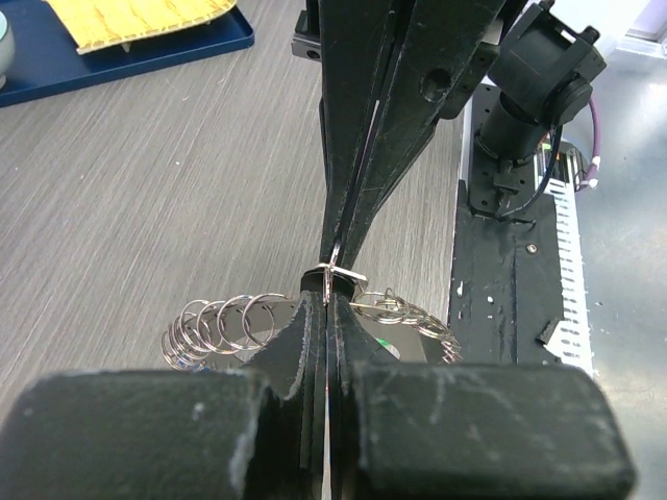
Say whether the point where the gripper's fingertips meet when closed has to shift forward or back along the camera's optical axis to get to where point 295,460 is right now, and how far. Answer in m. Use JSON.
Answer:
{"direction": "back", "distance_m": 0.092}

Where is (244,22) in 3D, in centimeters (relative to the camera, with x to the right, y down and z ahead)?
(-11.6, -29.6, 52.3)

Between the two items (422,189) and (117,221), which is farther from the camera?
(422,189)

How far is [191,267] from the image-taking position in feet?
1.181

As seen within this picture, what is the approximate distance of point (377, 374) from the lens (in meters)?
0.034

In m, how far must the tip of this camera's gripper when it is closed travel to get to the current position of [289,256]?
0.229

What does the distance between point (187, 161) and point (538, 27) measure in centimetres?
34.4

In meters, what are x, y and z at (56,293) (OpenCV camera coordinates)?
(-0.231, 0.034, 0.337)

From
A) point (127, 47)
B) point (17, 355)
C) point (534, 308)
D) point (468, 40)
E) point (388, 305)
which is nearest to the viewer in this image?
point (468, 40)

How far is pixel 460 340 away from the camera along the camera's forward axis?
0.349 metres

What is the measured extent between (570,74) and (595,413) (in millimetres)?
377

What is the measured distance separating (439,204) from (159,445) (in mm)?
412

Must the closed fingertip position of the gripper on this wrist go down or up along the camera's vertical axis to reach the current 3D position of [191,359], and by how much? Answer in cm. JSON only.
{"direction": "down", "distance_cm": 3.0}

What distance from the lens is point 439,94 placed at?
118 mm

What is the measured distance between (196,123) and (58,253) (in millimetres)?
190

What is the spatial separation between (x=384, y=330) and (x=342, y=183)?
6.2 centimetres

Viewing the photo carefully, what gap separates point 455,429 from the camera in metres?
0.031

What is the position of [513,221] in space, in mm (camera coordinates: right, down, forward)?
(181, -31, 414)

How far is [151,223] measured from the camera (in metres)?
0.377

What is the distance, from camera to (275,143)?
0.440 m

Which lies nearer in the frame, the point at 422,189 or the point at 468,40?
the point at 468,40

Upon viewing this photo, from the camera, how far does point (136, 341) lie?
32.4cm

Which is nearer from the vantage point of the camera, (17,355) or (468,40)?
(468,40)

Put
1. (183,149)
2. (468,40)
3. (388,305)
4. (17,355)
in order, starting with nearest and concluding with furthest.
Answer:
(468,40), (388,305), (17,355), (183,149)

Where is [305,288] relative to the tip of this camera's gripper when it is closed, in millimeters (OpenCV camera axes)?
(-8, -4, 11)

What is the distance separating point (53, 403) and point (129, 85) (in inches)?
20.45

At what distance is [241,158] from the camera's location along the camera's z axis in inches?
16.72
